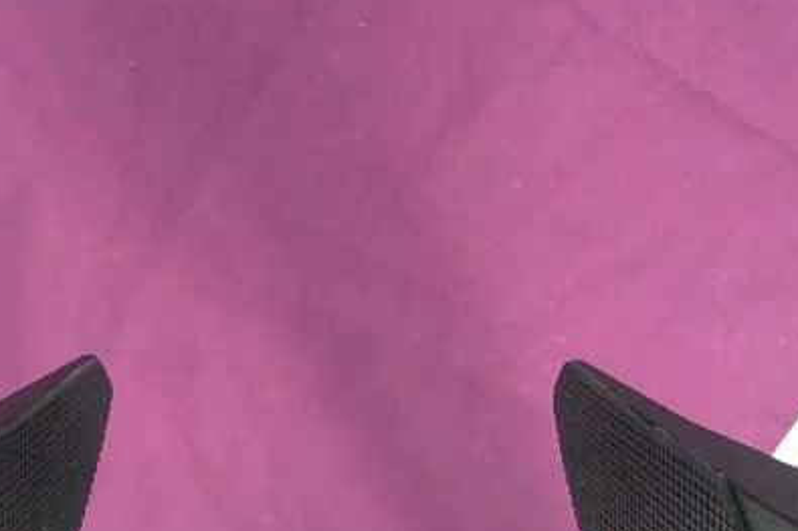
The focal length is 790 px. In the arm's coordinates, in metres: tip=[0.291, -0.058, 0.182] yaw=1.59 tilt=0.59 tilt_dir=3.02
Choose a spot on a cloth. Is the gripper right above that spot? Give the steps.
Cloth: at (338, 108)
Where the gripper would land: (293, 208)
Error right in the picture ~ 0.018 m
Error up in the picture ~ 0.039 m
Picture right, in the arm's axes = (cos(yaw), sin(yaw)) = (cos(1.59), sin(1.59)) = (-0.019, 1.000)
Picture up, in the arm's axes = (-sin(yaw), cos(yaw)) = (-1.000, -0.019)
Move = error right * picture right + error up * picture up = 0.018 * (-0.019, 1.000) + 0.039 * (-1.000, -0.019) = (-0.039, 0.017) m
New position = tip + move = (0.291, -0.058) + (-0.039, 0.017) = (0.252, -0.041) m
Length of the move = sqrt((-0.039)**2 + 0.017**2) = 0.043 m
Lined up (within 0.02 m)? 0.043 >= 0.02, so no
